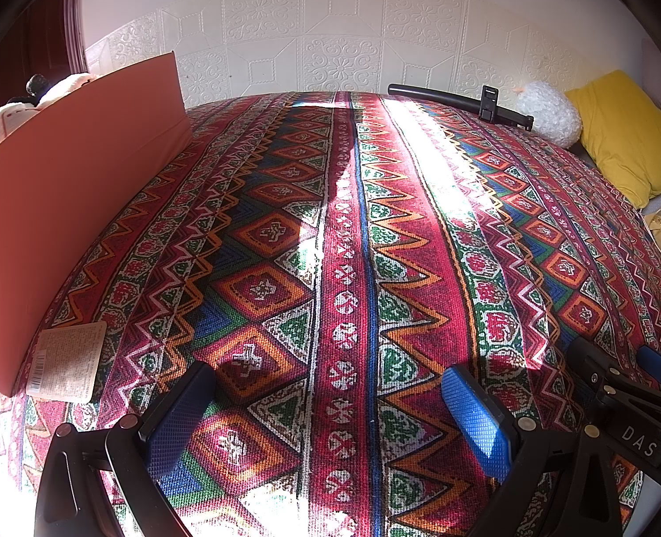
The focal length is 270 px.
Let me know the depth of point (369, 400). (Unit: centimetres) 9.3
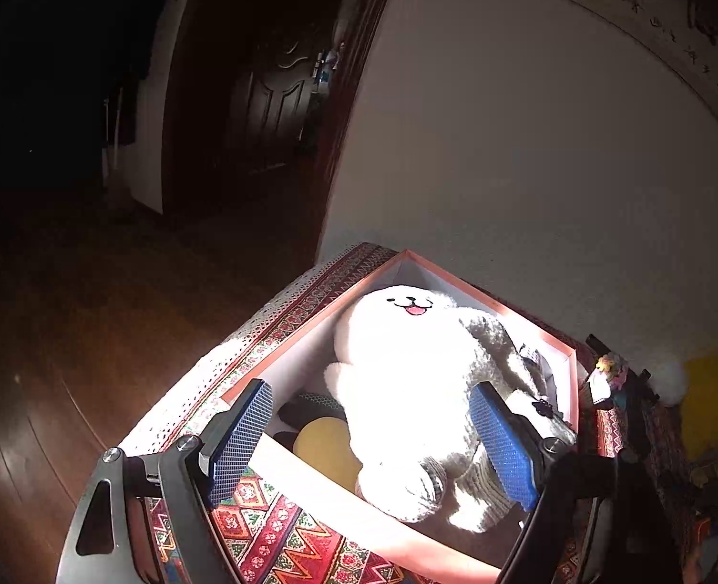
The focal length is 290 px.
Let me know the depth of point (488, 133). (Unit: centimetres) 54.0
